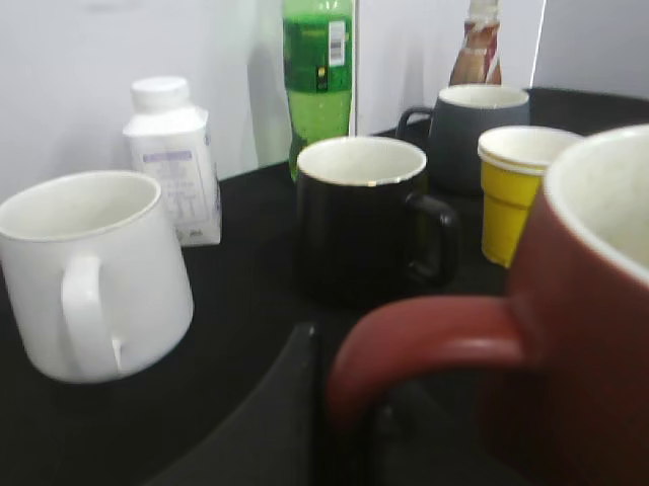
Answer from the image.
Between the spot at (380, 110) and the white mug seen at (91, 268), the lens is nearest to the white mug seen at (91, 268).
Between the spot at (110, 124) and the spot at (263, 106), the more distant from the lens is the spot at (263, 106).
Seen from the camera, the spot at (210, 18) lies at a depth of 17.3 inches.
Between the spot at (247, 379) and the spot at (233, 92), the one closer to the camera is the spot at (247, 379).
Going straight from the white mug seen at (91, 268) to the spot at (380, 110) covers 17.9 inches.
